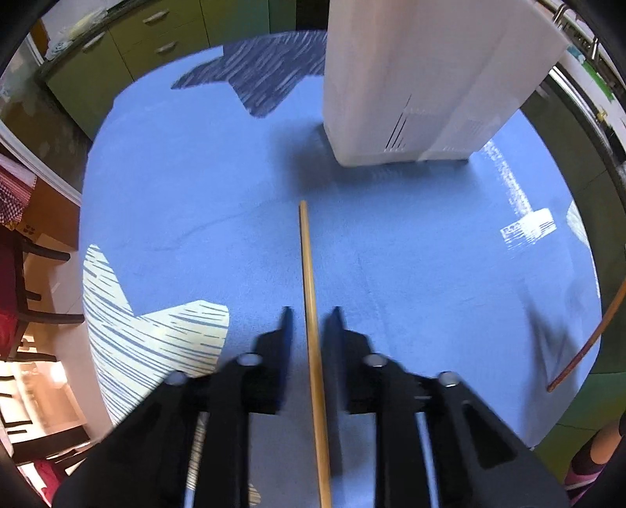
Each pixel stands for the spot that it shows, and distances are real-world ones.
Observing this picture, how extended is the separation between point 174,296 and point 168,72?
0.943ft

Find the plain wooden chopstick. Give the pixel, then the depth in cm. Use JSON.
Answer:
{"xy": [311, 313], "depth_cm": 13.4}

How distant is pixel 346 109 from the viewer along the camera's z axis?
0.11m

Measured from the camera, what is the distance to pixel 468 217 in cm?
15.8

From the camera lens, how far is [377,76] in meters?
0.08

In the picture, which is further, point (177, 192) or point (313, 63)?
point (313, 63)

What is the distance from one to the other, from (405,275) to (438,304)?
3.1cm

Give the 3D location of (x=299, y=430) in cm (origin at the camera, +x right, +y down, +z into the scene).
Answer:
(-0.7, 10.3, 11.5)

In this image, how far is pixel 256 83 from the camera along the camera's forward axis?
0.615ft

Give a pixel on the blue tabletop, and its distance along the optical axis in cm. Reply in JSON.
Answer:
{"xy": [196, 195], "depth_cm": 15.3}

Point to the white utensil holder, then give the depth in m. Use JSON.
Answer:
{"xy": [411, 78], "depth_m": 0.083}

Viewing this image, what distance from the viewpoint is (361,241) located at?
148 millimetres

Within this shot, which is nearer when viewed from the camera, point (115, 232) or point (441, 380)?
point (441, 380)

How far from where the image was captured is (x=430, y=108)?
105 millimetres

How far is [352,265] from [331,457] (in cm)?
12.5

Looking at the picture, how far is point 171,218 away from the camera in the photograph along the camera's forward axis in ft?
0.48

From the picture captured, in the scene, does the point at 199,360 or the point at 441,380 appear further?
the point at 199,360

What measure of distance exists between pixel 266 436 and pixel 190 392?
80 millimetres

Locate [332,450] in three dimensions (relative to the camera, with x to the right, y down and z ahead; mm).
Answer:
(13, 120, 112)

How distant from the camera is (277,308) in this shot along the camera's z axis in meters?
0.14
